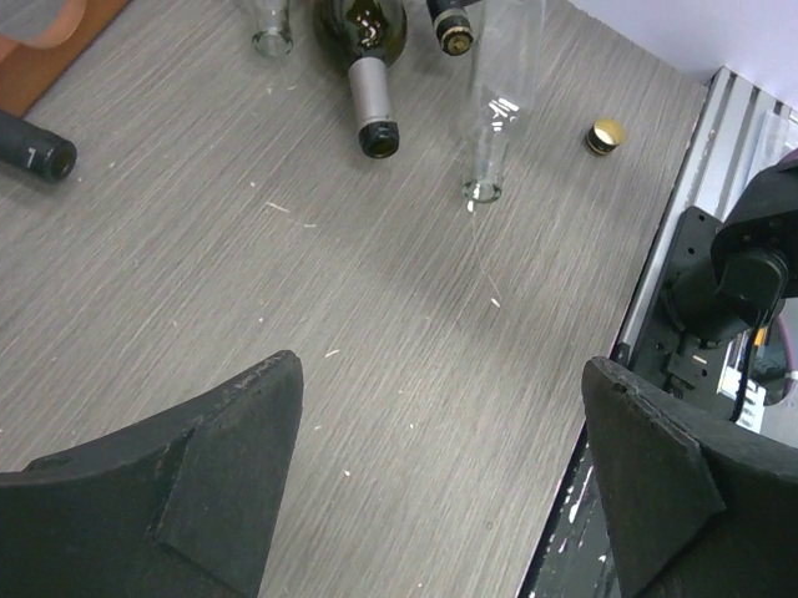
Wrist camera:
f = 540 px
Is the pointing axis of your fingers within 40 millimeters of the bottle located at [359, 25]?
No.
how far do I still have to push forward to be even with the scalloped rail
Approximately 246 millimeters.
How far to the side of the end effector does the scalloped rail lie?
Left: 270 millimeters.
Looking down the gripper's axis, how far ahead of the tips is the bottle located at [359, 25]?
Approximately 325 millimeters.
